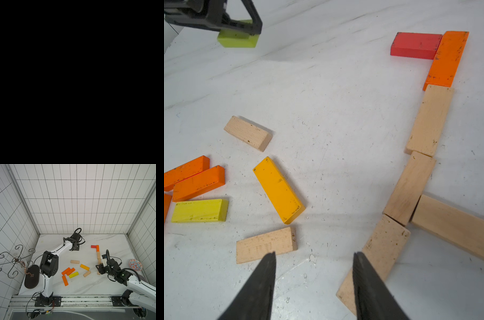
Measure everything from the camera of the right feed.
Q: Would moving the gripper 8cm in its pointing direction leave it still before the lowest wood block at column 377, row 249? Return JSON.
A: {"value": false}
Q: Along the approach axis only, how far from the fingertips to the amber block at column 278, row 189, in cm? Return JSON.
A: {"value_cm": 13.0}
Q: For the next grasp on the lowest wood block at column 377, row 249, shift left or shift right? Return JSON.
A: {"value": "right"}
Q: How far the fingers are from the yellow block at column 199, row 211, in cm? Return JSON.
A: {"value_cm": 23.4}
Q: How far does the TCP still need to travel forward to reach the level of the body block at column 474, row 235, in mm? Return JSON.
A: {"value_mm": 54}
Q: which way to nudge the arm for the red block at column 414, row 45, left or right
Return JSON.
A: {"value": "right"}
